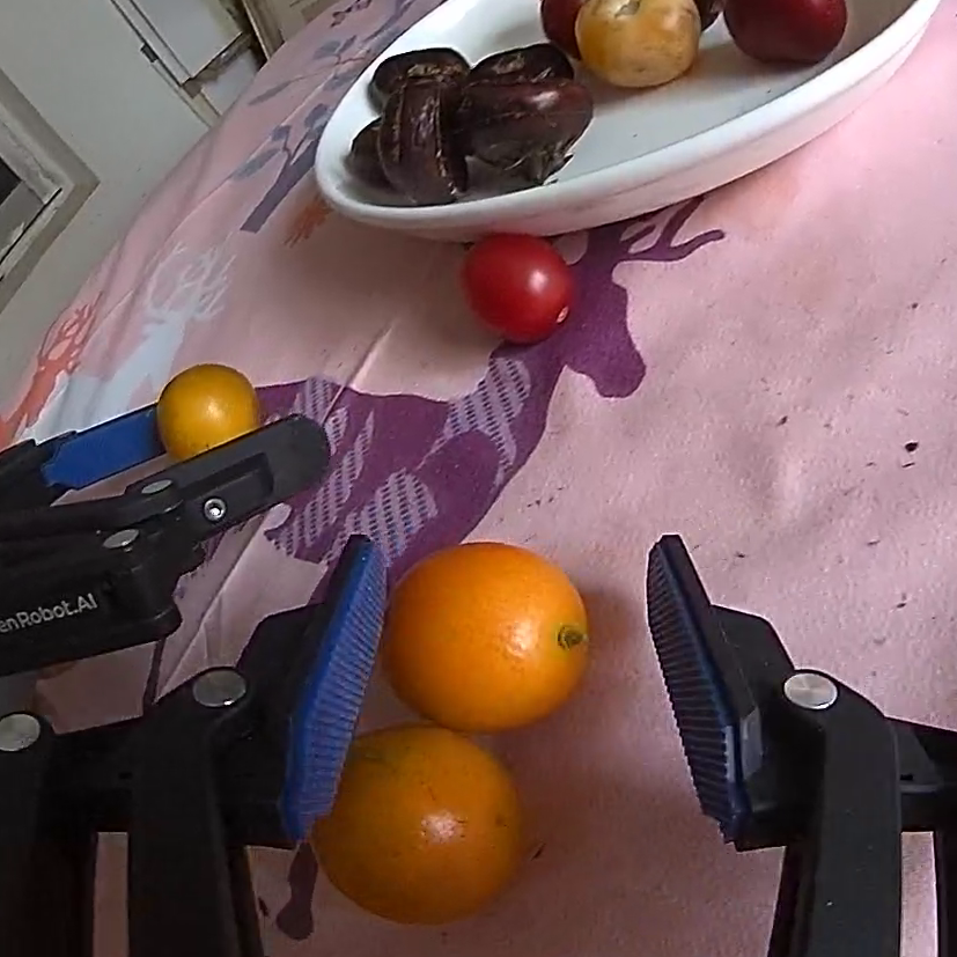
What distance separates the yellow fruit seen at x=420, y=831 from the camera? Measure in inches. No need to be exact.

4 in

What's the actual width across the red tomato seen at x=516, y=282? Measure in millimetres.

31 mm

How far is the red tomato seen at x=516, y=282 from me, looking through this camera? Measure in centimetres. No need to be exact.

18 cm

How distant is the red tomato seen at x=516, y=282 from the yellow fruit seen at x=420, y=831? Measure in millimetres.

131 mm

